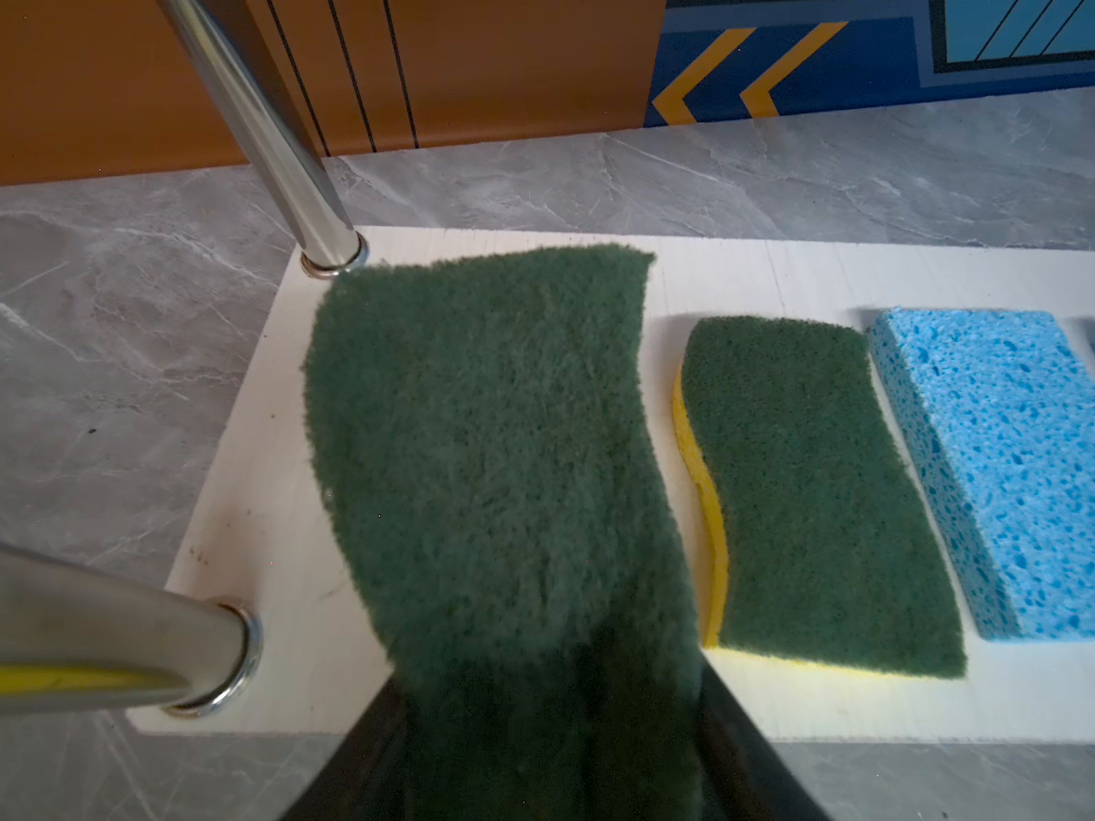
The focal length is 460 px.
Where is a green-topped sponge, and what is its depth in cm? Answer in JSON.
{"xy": [832, 588], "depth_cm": 13.3}
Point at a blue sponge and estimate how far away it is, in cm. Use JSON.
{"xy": [1078, 554], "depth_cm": 15.0}
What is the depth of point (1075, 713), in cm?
14.2
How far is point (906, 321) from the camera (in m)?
0.194
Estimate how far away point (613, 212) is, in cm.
34.0
